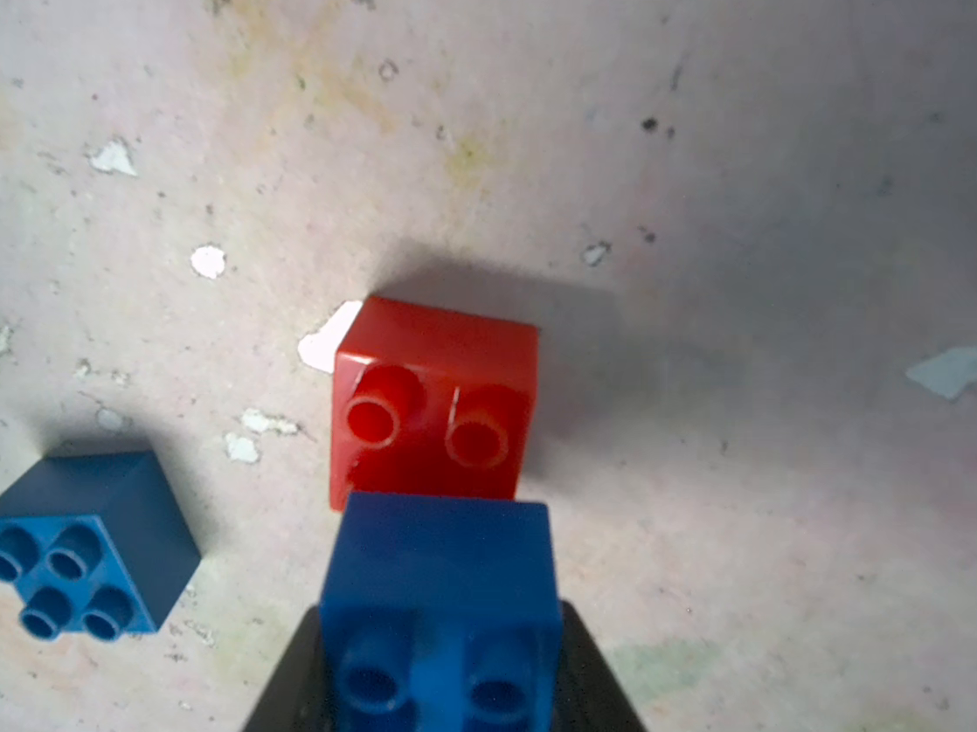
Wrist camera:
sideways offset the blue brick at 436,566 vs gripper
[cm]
Right: 0.1 centimeters
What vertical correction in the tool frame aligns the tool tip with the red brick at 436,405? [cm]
Up: 3.2 centimeters
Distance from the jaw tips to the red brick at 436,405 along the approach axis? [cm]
Roughly 1.1 centimeters
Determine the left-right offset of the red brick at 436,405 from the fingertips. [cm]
Right: 0.1 centimeters
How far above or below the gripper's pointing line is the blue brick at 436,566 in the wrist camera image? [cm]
Up: 2.0 centimeters
